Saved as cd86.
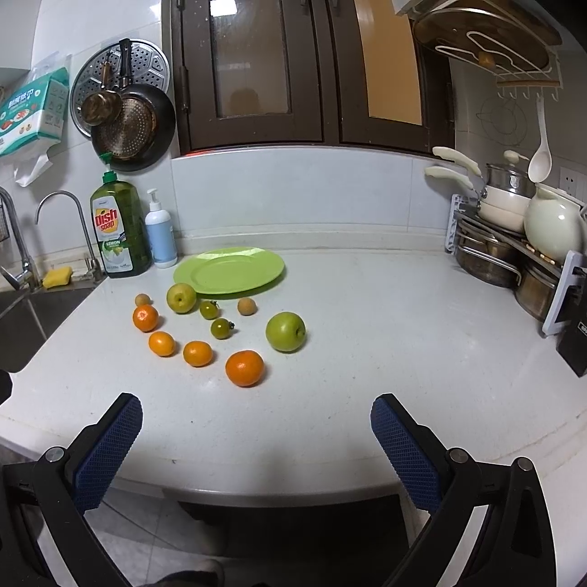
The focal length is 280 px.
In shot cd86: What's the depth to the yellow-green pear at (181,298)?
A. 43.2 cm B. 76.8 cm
A. 43.2 cm
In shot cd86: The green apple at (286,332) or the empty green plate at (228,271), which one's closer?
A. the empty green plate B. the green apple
B. the green apple
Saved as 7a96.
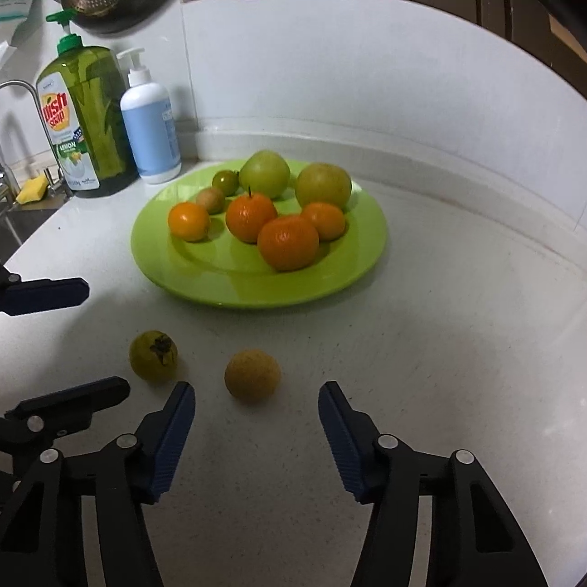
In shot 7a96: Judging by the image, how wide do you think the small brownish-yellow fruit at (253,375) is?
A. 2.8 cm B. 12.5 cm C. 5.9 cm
A. 2.8 cm
